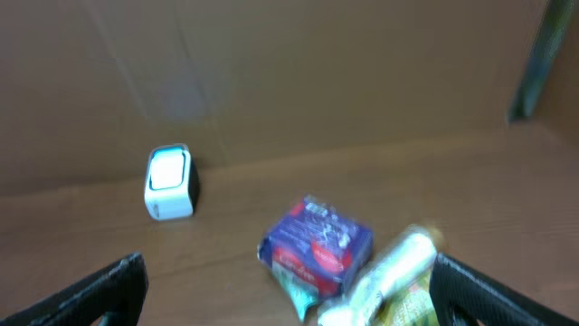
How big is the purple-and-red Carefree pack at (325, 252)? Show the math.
Real span ≈ 12.4 cm
Opposite edges: (278, 224), (356, 270)
Apparent span = √((356 − 278)² + (270 − 224)²) = 91 px
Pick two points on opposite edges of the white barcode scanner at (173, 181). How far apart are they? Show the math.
Real span ≈ 10.3 cm
Opposite edges: (145, 186), (197, 178)
Apparent span = √((197 − 145)² + (186 − 178)²) = 53 px
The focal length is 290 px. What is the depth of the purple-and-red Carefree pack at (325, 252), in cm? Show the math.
Distance = focal length × real span / apparent span = 290 × 12.4 / 91 = 39.5 cm
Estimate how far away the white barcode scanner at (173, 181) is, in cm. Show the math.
Distance = focal length × real span / apparent span = 290 × 10.3 / 53 = 56.4 cm
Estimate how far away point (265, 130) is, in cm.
67.4
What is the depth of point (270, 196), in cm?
60.6
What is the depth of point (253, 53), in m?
0.57
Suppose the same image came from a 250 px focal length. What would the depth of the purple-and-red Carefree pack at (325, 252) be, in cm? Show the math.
Distance = focal length × real span / apparent span = 250 × 12.4 / 91 = 34.1 cm
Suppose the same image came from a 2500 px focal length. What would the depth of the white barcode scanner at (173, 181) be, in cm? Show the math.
Distance = focal length × real span / apparent span = 2500 × 10.3 / 53 = 485.8 cm
